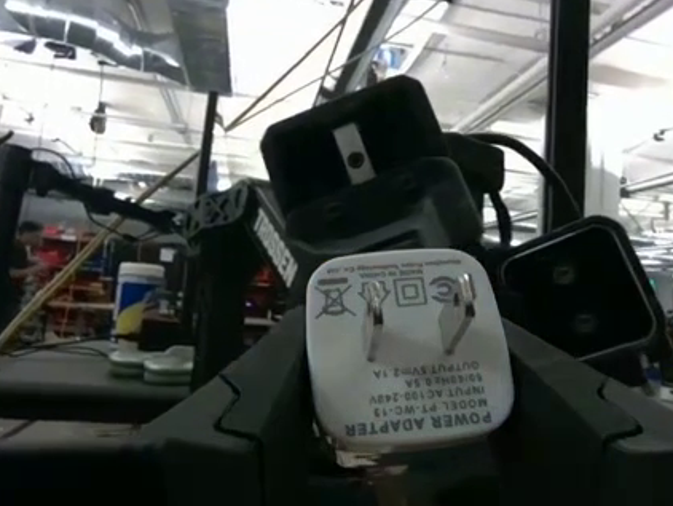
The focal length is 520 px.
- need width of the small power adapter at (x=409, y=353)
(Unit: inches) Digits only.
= 1.3
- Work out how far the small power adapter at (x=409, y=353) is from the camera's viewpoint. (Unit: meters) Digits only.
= 0.085
